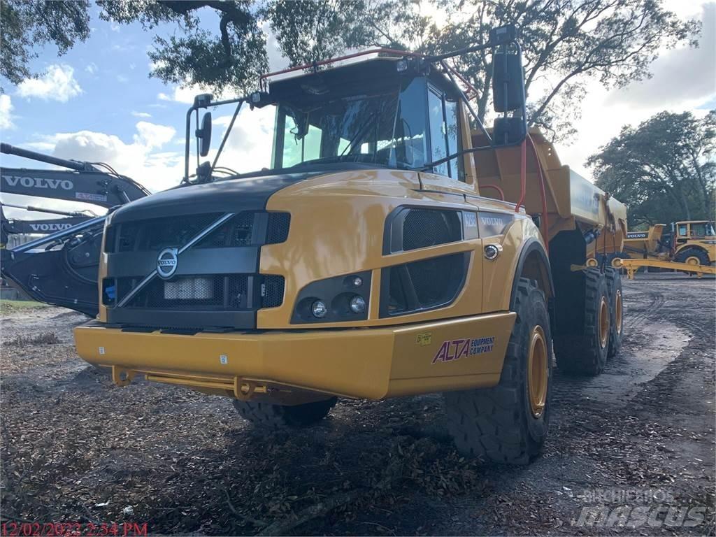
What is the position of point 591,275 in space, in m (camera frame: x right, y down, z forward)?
(2.80, 0.08, 6.73)

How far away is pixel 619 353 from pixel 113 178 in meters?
8.05

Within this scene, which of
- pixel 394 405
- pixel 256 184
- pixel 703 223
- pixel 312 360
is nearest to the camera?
pixel 312 360

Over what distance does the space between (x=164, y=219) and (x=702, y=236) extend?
28717 mm

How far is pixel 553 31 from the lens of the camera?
18.3 metres

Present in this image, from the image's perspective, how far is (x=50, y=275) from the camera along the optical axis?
24.0 feet

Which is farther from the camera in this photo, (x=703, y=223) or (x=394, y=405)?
(x=703, y=223)

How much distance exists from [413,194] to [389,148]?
0.86m

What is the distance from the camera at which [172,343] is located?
292 cm

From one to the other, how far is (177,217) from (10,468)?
7.21 ft

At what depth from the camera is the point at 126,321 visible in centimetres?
330

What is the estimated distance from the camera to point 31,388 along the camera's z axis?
6.48m

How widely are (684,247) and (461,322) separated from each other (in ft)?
89.7

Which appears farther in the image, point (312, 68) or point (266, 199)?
point (312, 68)

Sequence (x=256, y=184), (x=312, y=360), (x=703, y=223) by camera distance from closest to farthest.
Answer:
1. (x=312, y=360)
2. (x=256, y=184)
3. (x=703, y=223)

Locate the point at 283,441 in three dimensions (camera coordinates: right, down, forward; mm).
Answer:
(-570, 1324, 4301)

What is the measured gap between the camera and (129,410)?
5.39m

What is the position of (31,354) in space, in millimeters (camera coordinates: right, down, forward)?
(-5204, 1367, 8969)

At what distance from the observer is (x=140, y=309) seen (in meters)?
3.24

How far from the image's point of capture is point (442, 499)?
3254mm

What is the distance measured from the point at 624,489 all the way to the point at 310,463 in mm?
1969

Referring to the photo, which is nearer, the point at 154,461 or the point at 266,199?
the point at 266,199

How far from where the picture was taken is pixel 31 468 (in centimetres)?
383
